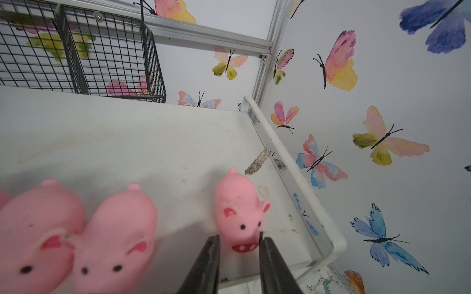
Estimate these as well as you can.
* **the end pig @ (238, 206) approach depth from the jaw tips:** 0.8 centimetres.
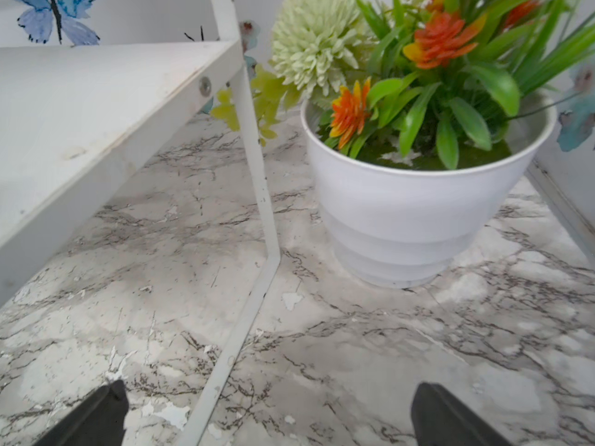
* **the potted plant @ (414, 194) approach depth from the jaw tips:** 7.8 centimetres.
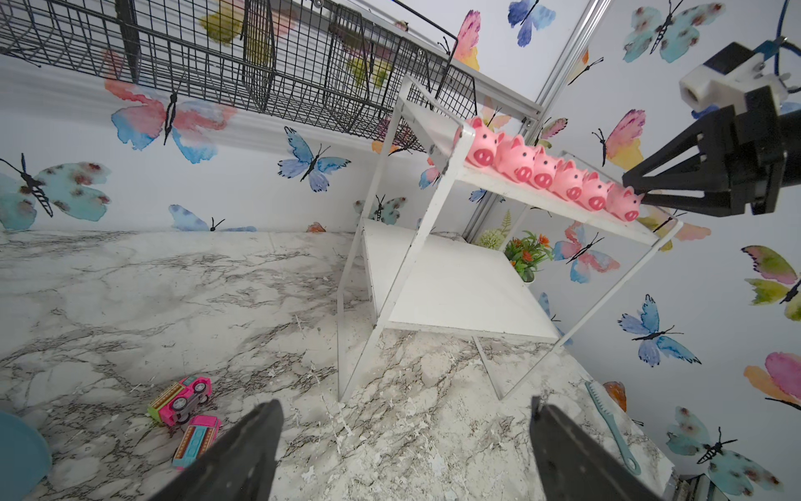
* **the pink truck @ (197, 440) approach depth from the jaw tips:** 10.6 centimetres.
